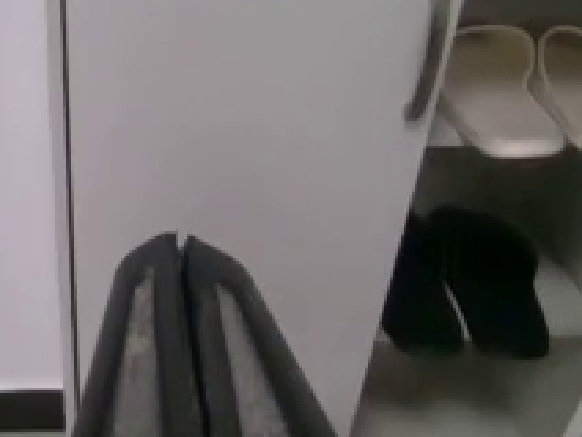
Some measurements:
nearer the camera, the spot at <399, 328> or the spot at <53, 394>: the spot at <399, 328>
distance between the spot at <347, 295> and the spot at <344, 237>: 56 millimetres
the spot at <440, 180> distance to camera: 950 millimetres
closest between the spot at <531, 254> and the spot at <344, 237>: the spot at <344, 237>
depth reading for the spot at <432, 377>: 1014 millimetres
camera depth of the spot at <347, 295>: 670 millimetres
the spot at <432, 377> → the spot at <531, 254> length: 215 millimetres
